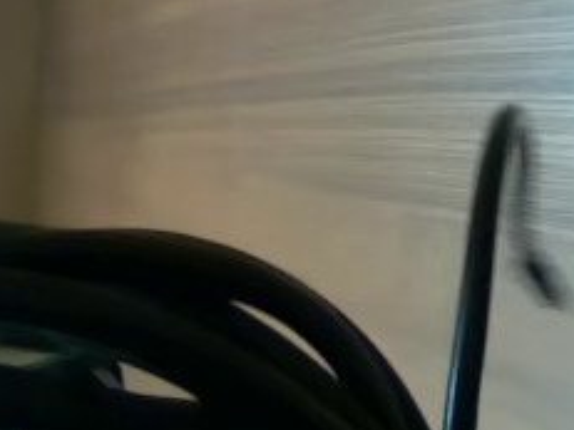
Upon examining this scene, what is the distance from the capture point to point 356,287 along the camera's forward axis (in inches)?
13.94

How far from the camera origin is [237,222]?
462 millimetres

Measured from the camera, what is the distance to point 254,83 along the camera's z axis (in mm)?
445

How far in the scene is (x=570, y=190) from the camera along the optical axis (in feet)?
0.812

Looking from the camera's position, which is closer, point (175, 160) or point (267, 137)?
point (267, 137)

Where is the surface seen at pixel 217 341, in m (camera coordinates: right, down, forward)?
(-0.007, 0.014, 0.088)

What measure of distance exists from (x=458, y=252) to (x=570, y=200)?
0.187 ft

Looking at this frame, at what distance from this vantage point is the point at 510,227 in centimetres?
27.0

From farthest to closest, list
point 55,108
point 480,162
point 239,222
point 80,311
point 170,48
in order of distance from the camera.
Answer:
point 55,108 → point 170,48 → point 239,222 → point 480,162 → point 80,311

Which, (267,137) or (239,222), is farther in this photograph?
(239,222)

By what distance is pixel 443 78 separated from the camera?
305mm

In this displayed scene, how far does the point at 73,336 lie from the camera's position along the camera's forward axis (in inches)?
3.43

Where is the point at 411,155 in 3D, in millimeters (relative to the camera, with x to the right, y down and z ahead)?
(50, -24, 321)

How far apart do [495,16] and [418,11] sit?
4.6cm

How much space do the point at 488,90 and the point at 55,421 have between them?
230mm

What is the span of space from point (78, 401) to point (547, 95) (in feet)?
0.692

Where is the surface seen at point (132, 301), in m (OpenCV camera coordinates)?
(-0.016, 0.009, 0.090)

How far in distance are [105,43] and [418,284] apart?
0.438m

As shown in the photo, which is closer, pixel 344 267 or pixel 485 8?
pixel 485 8

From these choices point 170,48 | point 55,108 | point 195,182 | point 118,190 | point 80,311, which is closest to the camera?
point 80,311

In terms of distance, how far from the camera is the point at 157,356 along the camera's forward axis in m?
0.087

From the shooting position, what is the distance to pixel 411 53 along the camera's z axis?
32.2 cm

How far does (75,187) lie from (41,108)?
147mm
